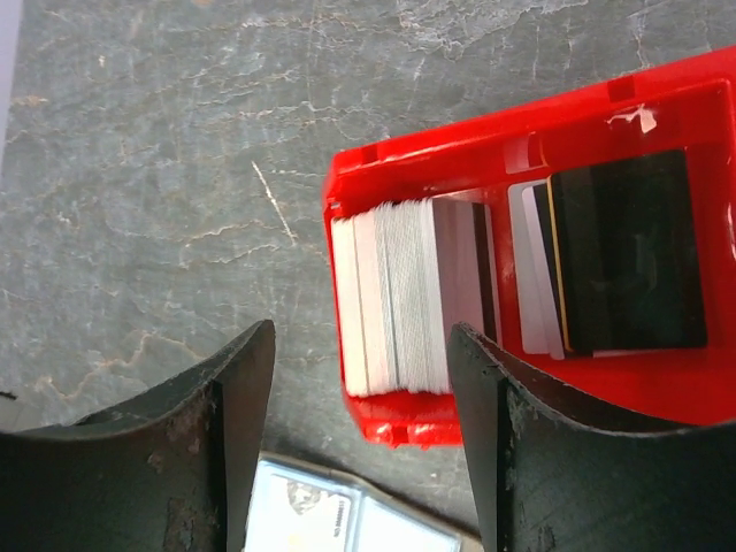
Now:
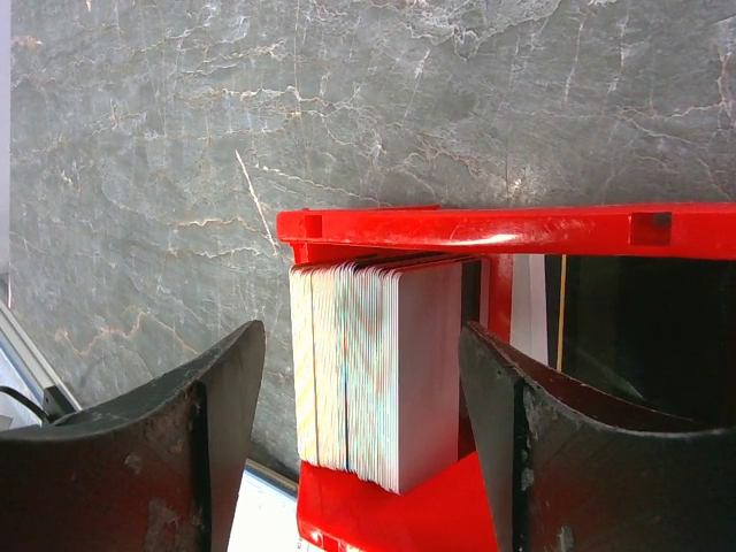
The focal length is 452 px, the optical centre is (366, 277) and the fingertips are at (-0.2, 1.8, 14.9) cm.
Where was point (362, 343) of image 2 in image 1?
[404, 263]
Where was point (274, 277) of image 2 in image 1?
[293, 266]
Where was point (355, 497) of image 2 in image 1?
[409, 406]
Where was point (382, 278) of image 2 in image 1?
[417, 205]
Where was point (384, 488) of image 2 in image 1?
[435, 392]
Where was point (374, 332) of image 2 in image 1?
[414, 252]
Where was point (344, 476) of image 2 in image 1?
[395, 395]
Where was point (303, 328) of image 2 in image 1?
[347, 266]
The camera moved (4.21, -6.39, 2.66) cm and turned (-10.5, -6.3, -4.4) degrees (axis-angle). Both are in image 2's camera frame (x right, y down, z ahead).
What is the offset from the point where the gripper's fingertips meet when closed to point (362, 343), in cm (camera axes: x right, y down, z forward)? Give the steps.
Same point in image 1: (404, 263)
Lens distortion: small
With the camera's turn undone = (404, 263) rotated by (10.5, 6.3, 4.4) degrees = (461, 183)
Disparity in y = 183 - 343 = -160 px
Pixels from centre = 183 - 277 = -94 px
Depth = (focal length · move down - pixels from centre · move ahead) / disparity = (452 · (-6.39) - (-94) · 2.66) / (-160) = (-2888.28 - (-250.04)) / (-160) = -2638.24 / (-160) = 16.5 cm
Right of the camera = (x - centre x) · depth / focal length = (362 - 366) · 16.5 / 452 = -0.1 cm
Down from the camera = (y - centre y) · depth / focal length = (343 - 277) · 16.5 / 452 = 2.4 cm
Offset = (right, down, depth) - fingertips = (-0.1, 2.4, 16.5) - (-0.2, 1.8, 14.9) = (0.1, 0.6, 1.6) cm
If I closed now, would that point be between the fingertips? maybe
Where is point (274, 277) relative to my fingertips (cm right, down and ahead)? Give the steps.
Same point in image 1: (293, 266)
Lens distortion: small
With the camera's turn undone = (293, 266) rotated by (10.5, 6.3, 4.4) degrees = (347, 179)
Disparity in y = 179 - 277 = -98 px
Pixels from centre = 179 - 277 = -98 px
Depth = (focal length · move down - pixels from centre · move ahead) / disparity = (452 · (-6.39) - (-98) · 2.66) / (-98) = (-2888.28 - (-260.68)) / (-98) = -2627.6 / (-98) = 26.8 cm
Right of the camera = (x - centre x) · depth / focal length = (274 - 366) · 26.8 / 452 = -5.5 cm
Down from the camera = (y - centre y) · depth / focal length = (277 - 277) · 26.8 / 452 = 0.0 cm
Offset = (right, down, depth) - fingertips = (-5.5, 0.0, 26.8) - (-0.2, 1.8, 14.9) = (-5.3, -1.8, 11.9) cm
If I closed now, would that point be between the fingertips? no
